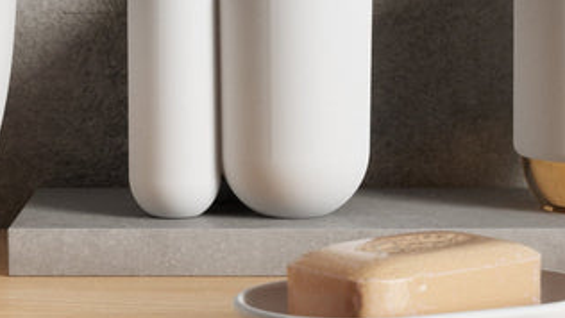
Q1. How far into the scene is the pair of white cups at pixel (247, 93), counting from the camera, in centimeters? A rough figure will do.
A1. 110

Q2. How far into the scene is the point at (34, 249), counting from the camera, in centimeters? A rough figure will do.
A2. 110

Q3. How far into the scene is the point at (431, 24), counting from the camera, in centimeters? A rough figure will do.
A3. 122

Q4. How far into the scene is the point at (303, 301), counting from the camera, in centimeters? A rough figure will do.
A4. 97

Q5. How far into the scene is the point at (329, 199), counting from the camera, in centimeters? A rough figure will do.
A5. 112

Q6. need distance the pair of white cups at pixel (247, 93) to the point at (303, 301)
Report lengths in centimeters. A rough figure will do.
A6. 16

